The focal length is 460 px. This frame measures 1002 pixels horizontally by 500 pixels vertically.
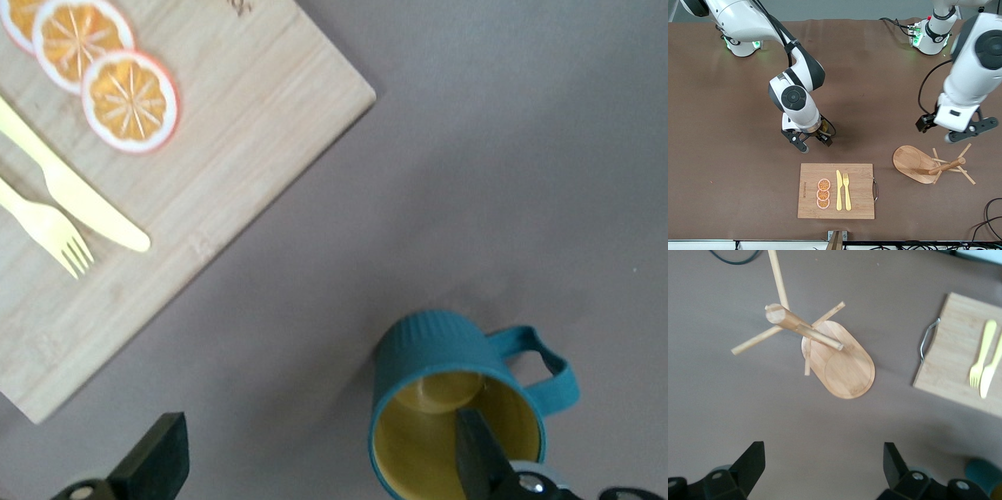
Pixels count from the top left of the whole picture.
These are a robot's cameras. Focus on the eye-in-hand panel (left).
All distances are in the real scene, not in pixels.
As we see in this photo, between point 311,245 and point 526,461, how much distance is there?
0.568 ft

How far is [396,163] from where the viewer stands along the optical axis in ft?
0.930

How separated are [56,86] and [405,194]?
0.222 m

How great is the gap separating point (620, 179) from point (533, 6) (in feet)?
0.377

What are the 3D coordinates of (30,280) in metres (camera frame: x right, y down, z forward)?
(-0.200, 0.021, 0.305)

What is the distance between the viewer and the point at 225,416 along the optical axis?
329mm

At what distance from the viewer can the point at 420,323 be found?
0.909 ft

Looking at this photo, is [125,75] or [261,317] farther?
[261,317]

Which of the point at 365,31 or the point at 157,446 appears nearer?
the point at 157,446

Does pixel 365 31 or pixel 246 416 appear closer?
pixel 365 31

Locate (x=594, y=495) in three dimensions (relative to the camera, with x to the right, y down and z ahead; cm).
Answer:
(18.2, 17.3, 30.7)

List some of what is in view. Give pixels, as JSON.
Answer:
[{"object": "teal ribbed cup", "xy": [443, 375]}]

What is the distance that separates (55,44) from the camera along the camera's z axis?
27.4 centimetres

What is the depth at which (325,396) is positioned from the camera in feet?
1.041

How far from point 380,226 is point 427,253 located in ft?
0.113

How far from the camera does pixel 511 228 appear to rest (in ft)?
0.925

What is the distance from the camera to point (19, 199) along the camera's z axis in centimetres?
29.3

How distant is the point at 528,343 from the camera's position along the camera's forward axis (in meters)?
0.274
